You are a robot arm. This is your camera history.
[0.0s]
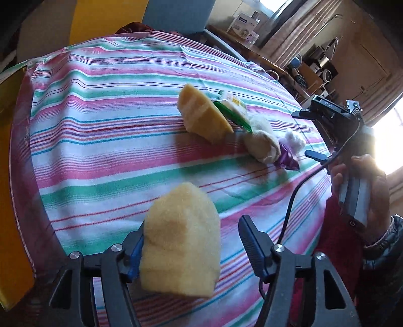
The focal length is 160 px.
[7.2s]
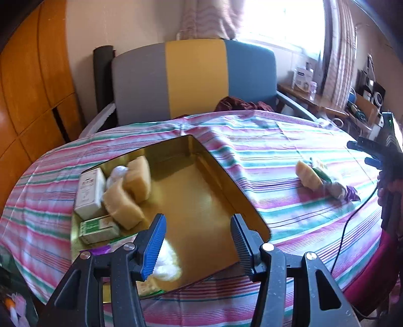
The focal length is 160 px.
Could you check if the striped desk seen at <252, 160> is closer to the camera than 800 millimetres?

yep

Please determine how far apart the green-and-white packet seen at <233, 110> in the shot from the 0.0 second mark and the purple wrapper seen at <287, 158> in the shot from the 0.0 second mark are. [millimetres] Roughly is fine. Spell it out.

one hundred ten millimetres

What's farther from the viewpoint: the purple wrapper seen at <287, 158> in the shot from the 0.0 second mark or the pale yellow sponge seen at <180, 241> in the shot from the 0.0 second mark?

the purple wrapper

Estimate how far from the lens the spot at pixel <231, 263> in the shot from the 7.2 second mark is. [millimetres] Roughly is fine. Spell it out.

one hundred ninety-seven millimetres

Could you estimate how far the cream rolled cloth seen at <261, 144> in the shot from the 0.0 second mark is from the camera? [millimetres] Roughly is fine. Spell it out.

one hundred ninety millimetres

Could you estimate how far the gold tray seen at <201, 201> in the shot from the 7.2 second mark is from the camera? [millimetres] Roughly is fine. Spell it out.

two hundred seventy-eight millimetres

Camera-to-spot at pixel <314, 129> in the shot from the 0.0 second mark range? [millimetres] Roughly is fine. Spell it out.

five hundred millimetres

